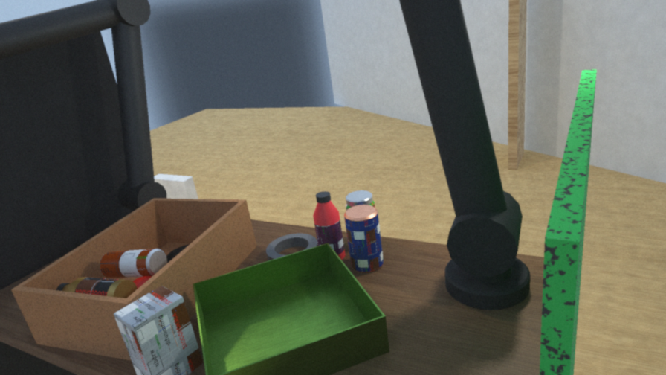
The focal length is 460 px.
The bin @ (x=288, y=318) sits 0.819 m from the camera.
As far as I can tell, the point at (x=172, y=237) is 1.153 m from the camera.
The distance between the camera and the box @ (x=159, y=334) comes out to 0.677 m.
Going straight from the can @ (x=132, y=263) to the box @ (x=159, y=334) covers 0.257 m.
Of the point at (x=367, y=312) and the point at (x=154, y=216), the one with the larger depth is the point at (x=154, y=216).
